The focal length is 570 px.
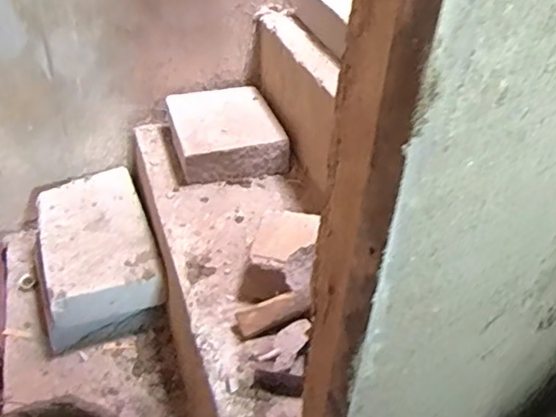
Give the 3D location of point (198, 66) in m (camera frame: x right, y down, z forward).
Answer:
(-0.173, -0.309, 1.236)

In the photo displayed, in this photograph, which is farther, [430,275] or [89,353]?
[89,353]

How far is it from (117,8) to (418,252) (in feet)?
2.98

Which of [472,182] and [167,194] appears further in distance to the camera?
[167,194]

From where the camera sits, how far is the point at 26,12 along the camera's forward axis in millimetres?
1018

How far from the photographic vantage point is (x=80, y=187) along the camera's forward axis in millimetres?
1234

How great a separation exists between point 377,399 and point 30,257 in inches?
39.90

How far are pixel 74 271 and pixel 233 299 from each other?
351mm

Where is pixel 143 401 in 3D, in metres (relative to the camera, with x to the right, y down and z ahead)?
(-0.230, 0.328, 0.970)

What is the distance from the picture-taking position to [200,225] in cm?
99.5

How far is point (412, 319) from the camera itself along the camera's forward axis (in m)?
0.39

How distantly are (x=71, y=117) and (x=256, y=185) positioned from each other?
418 mm

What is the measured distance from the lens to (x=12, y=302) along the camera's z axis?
45.13 inches

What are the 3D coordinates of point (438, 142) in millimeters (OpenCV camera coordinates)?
(84, -35, 298)

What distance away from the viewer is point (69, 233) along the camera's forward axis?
1.09m

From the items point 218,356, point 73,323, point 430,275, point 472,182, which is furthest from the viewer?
point 73,323

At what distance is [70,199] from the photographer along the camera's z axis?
1.19 m

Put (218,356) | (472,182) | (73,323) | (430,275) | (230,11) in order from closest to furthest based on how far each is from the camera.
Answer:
(472,182), (430,275), (218,356), (73,323), (230,11)

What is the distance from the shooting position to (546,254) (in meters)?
0.40

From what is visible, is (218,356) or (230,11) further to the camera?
(230,11)

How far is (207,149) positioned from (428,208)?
0.77m

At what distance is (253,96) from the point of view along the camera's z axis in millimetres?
1225

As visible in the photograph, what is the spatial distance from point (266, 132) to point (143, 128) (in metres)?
0.32
